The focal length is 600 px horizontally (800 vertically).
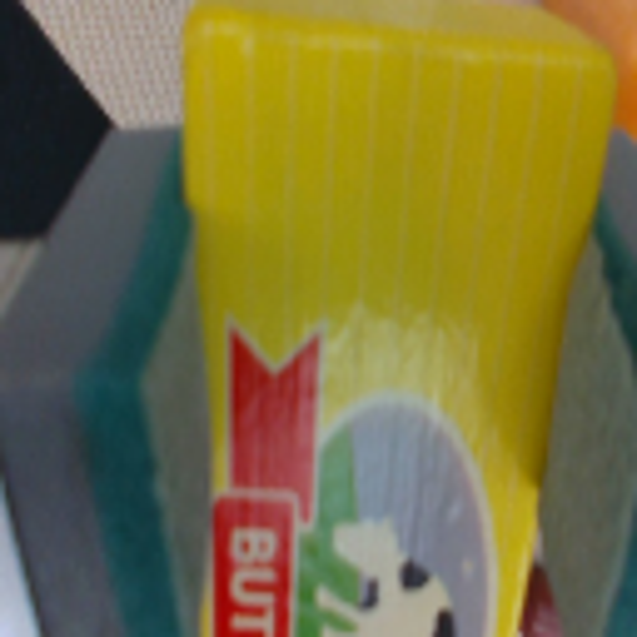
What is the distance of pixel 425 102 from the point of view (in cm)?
6.1

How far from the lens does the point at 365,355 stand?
0.067 metres

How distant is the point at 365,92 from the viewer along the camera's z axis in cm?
6.0

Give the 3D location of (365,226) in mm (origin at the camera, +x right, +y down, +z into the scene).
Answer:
(5, -8, 63)

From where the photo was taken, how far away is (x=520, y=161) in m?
0.063

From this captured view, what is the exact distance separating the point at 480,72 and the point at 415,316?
20 mm

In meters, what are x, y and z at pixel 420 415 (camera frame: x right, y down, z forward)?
(0.012, 0.008, 0.070)

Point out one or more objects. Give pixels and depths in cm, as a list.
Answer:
- yellow rectangular block [400, 276]: 6.5 cm

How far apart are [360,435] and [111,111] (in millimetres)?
155

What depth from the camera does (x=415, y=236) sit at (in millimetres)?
64

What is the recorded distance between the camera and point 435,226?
0.064m

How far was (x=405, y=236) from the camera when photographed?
64 millimetres

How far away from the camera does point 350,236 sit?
0.208 feet

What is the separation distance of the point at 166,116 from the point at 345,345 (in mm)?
148
